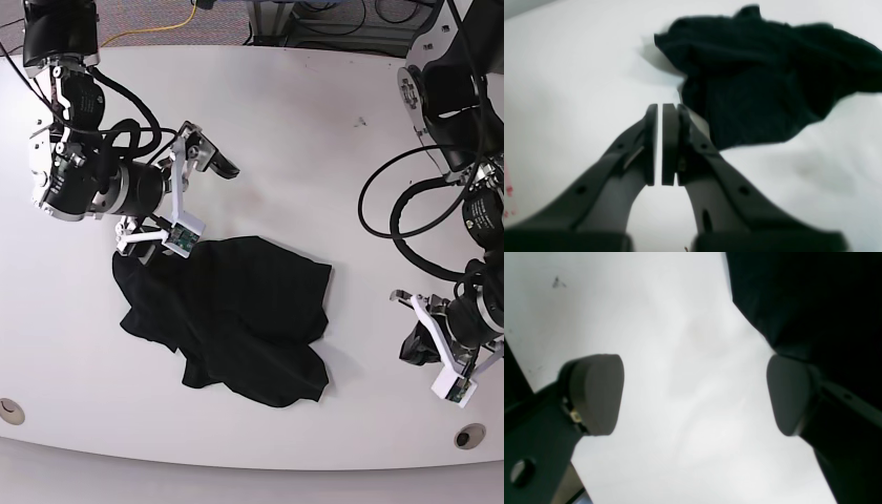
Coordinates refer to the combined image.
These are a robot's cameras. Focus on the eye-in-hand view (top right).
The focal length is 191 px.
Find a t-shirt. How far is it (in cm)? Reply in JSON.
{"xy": [752, 77], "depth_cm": 31.7}
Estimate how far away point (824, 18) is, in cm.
35.8
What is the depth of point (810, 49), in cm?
31.4
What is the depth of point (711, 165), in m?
0.074
